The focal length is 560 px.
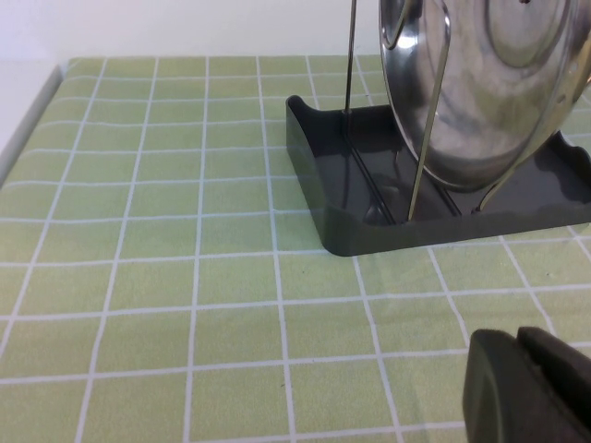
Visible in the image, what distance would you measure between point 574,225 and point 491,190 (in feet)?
0.295

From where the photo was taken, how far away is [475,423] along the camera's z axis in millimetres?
106

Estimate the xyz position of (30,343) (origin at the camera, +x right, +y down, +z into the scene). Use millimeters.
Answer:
(-138, 61, 298)

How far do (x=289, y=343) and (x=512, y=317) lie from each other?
5.01 inches

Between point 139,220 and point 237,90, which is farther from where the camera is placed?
point 237,90

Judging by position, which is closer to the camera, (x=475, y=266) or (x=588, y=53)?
(x=588, y=53)

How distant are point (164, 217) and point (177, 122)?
12.7cm

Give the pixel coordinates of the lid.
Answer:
(480, 92)

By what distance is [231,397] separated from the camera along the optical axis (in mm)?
275

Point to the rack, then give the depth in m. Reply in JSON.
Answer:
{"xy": [369, 197], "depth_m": 0.399}

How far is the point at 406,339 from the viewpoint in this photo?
30.3 cm

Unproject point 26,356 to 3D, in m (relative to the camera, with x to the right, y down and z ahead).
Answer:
(-0.138, 0.067, 0.292)

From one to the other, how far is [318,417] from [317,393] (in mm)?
13

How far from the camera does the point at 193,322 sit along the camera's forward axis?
12.21 inches

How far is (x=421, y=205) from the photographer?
0.388m

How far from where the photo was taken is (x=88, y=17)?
0.540m

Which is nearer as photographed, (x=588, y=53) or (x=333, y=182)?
(x=588, y=53)

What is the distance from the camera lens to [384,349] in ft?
0.976

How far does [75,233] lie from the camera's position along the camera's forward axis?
1.199 feet
